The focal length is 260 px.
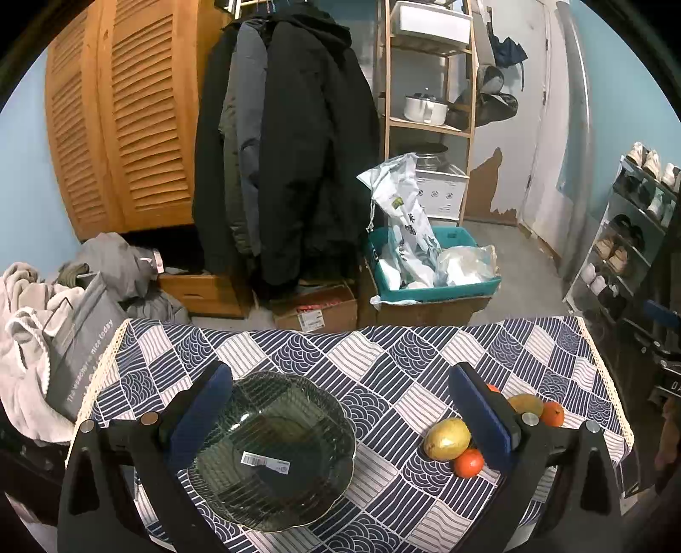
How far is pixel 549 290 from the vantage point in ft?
3.738

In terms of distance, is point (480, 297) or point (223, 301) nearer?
point (480, 297)

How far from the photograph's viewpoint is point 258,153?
50.3cm

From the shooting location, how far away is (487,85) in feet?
1.945

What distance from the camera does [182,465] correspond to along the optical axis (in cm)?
6.0

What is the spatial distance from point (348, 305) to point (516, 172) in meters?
1.626

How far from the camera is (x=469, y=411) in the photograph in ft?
0.275

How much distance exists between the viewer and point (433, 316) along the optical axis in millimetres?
676

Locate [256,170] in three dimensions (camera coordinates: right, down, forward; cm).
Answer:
(-18.6, -26.1, 52.5)

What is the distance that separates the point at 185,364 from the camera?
0.419 meters

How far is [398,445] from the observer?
0.315 m

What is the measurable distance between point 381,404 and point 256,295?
0.767 metres

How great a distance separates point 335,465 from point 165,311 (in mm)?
824

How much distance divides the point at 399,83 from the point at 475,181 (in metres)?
1.008

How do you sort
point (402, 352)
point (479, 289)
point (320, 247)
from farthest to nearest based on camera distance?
point (320, 247), point (479, 289), point (402, 352)

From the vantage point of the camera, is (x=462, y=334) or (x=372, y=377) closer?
(x=372, y=377)

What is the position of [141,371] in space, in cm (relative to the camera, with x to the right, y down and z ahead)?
(-39.2, 16.8, 39.2)

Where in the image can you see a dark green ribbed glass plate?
(272, 451)
